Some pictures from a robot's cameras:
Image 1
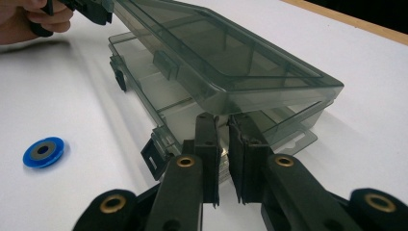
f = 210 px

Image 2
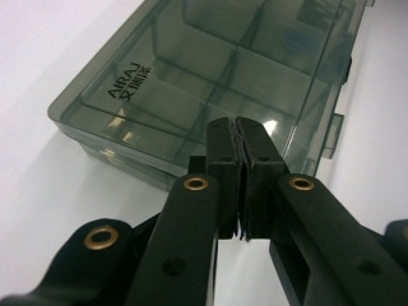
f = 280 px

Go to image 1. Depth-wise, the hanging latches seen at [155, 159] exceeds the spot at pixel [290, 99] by 22 mm.
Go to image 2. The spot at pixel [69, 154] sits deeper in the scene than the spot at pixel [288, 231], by 111 mm.
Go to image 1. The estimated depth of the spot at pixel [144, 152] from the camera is 159 mm.
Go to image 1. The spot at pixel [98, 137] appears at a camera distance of 185 mm.
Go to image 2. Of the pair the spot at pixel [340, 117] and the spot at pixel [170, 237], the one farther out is the spot at pixel [340, 117].
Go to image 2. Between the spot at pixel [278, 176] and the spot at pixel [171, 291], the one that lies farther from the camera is the spot at pixel [278, 176].
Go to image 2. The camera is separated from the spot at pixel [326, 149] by 203 mm.
